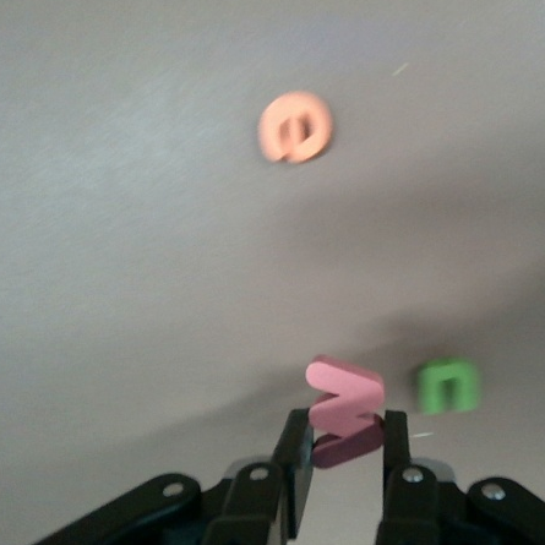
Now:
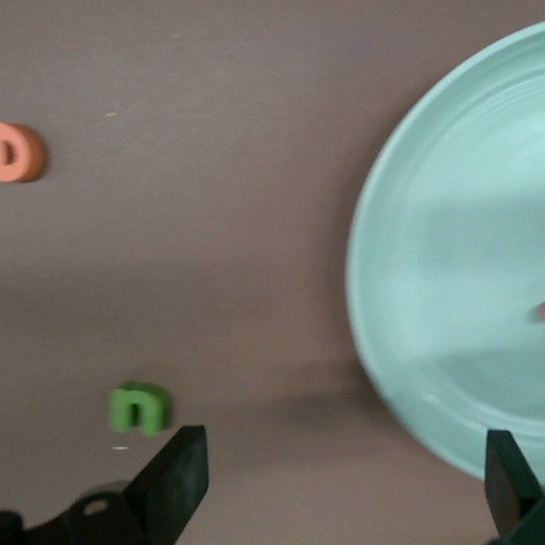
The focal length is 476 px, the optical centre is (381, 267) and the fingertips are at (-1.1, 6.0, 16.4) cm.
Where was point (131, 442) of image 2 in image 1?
[435, 427]
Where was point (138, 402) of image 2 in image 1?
[453, 376]
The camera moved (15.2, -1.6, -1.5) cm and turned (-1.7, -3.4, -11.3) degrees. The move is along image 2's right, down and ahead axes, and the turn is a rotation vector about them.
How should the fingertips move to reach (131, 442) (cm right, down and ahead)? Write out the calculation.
In image 1: (435, 427)
Lens distortion: small
Without the rotation = (435, 427) rotated by (1.7, 3.4, 11.3) degrees = (432, 423)
Shift in x = 432 − 131 = 301 px
Pixels from centre = 432 − 381 = 51 px
Depth = (focal length × move right − pixels from centre × move ahead) ÷ shift = (476 × 15.2 − 51 × (-1.5)) ÷ 301 = (7235.2 − (-76.5)) ÷ 301 = 7311.7 ÷ 301 = 24.3 cm
Right of the camera ≈ -12.9 cm
Down from the camera ≈ 9.1 cm
From the fingertips = (right, down, depth) − fingertips = (-12.9, 9.1, 24.3) − (-1.1, 6.0, 16.4) = (-11.8, 3.1, 7.9) cm
If I closed now, would that point be between the fingertips? no
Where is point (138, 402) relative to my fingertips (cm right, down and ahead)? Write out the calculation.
In image 1: (453, 376)
Lens distortion: small
Without the rotation = (453, 376) rotated by (1.7, 3.4, 11.3) degrees = (460, 377)
Shift in x = 460 − 138 = 322 px
Pixels from centre = 460 − 381 = 79 px
Depth = (focal length × move right − pixels from centre × move ahead) ÷ shift = (476 × 15.2 − 79 × (-1.5)) ÷ 322 = (7235.2 − (-118.5)) ÷ 322 = 7353.7 ÷ 322 = 22.8 cm
Right of the camera ≈ -11.7 cm
Down from the camera ≈ 6.6 cm
From the fingertips = (right, down, depth) − fingertips = (-11.7, 6.6, 22.8) − (-1.1, 6.0, 16.4) = (-10.6, 0.6, 6.4) cm
If I closed now, would that point be between the fingertips? no
